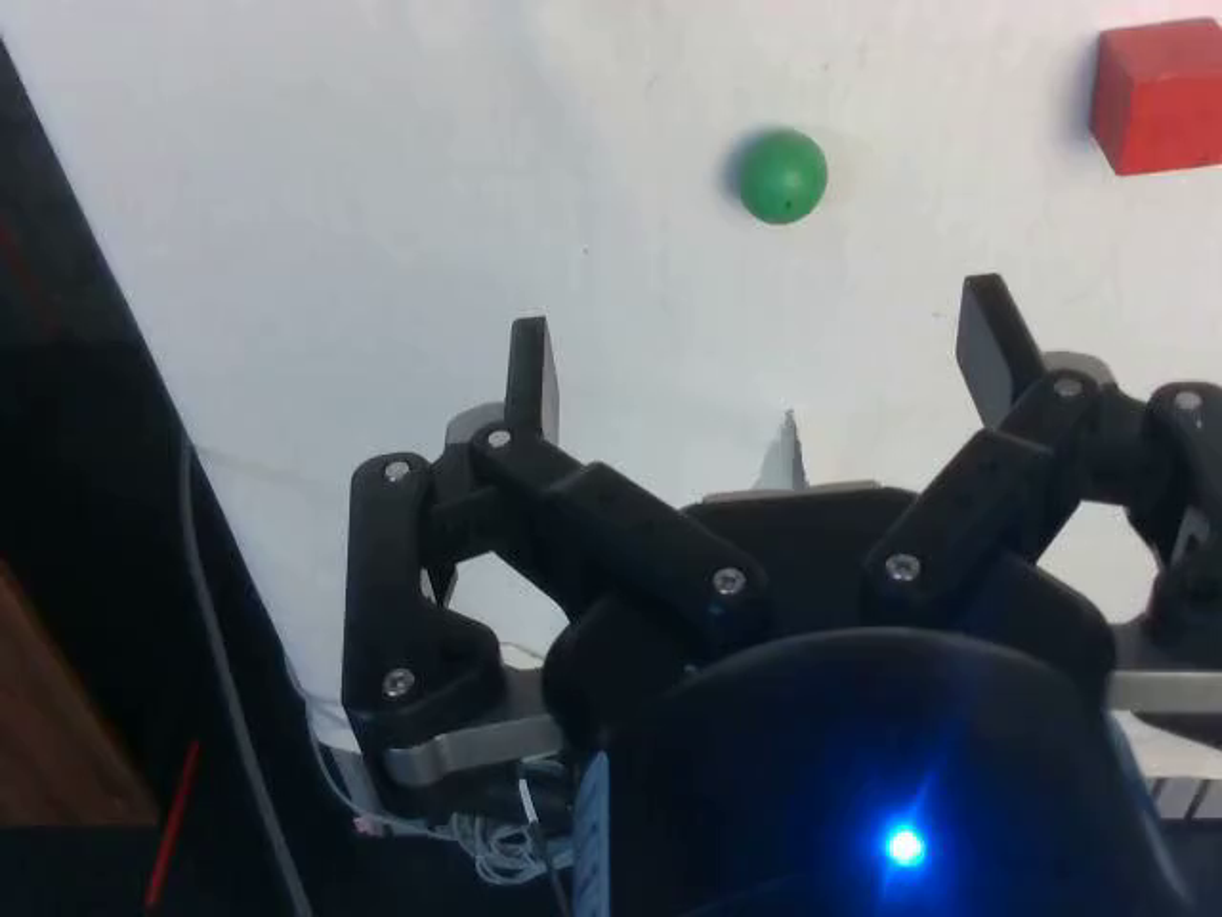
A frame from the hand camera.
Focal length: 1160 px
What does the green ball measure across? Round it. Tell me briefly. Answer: The breadth of the green ball is about 4 centimeters.
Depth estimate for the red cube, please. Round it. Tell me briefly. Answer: From the viewpoint of this photo, the red cube is 51 centimeters away.
